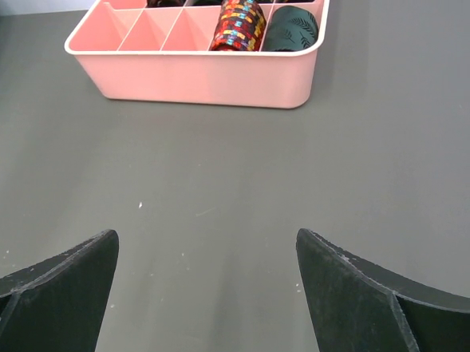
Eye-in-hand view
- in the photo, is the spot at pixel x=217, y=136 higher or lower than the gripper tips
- higher
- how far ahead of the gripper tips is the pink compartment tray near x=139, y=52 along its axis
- 26.4 cm
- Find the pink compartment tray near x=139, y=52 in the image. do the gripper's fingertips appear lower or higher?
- lower
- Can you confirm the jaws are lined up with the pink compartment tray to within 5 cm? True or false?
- false
